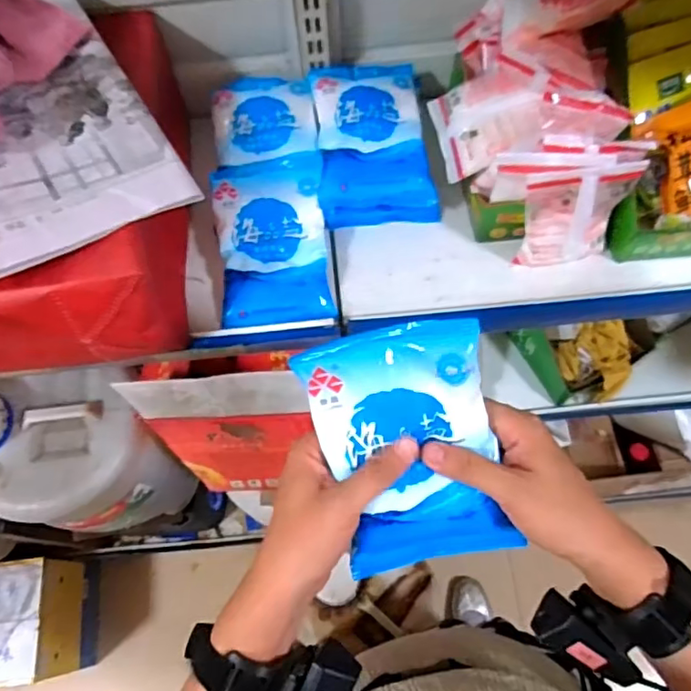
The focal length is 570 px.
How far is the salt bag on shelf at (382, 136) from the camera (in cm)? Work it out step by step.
Endpoints: (366, 66), (381, 224)
Real size ≈ 16.8 cm
Size in the image = sqrt((381 - 366)^2 + (224 - 66)^2) = 159 px
Depth = focal length * real size / size in the image = 570 * 16.8 / 159 = 60.2 cm
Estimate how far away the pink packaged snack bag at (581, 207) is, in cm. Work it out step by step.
Endpoints: (514, 263), (647, 160)
Real size ≈ 15.5 cm
Size in the image = sqrt((647 - 514)^2 + (263 - 160)^2) = 168 px
Depth = focal length * real size / size in the image = 570 * 15.5 / 168 = 52.6 cm
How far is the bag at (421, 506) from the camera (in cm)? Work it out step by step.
Endpoints: (381, 328), (431, 559)
Real size ≈ 14.8 cm
Size in the image = sqrt((431 - 381)^2 + (559 - 328)^2) = 236 px
Depth = focal length * real size / size in the image = 570 * 14.8 / 236 = 35.7 cm
